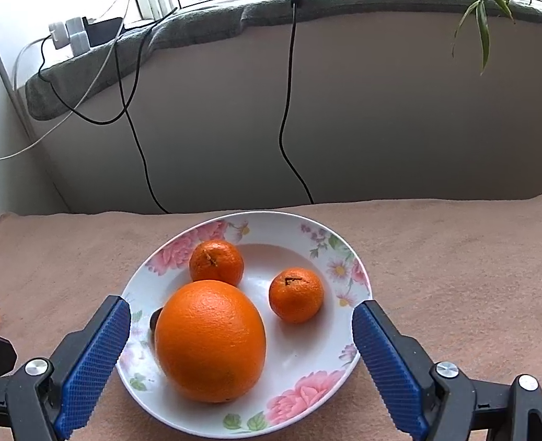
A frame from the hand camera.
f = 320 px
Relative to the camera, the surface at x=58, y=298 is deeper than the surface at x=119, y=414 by 9.2 cm.
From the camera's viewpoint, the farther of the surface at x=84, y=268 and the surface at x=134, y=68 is the surface at x=134, y=68.
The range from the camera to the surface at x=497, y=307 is 19.1 cm.
